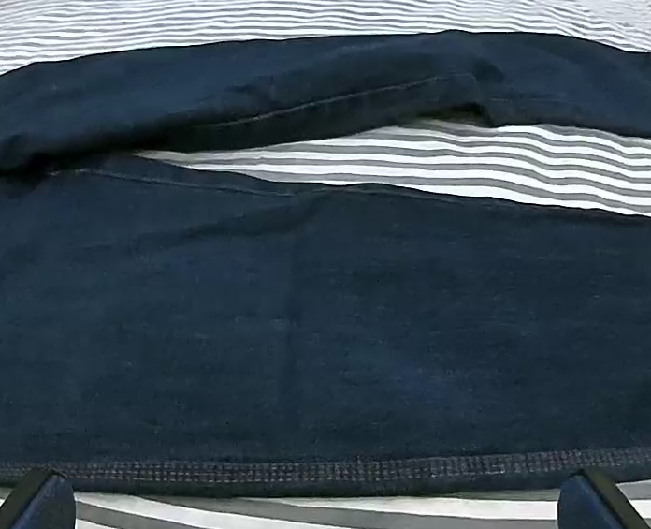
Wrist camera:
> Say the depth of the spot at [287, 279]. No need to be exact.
33cm
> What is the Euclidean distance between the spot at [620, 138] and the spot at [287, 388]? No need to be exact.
35cm
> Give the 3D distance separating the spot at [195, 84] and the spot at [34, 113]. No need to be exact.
15cm
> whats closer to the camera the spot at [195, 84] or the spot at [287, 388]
The spot at [287, 388]
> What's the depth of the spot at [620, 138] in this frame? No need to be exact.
43cm
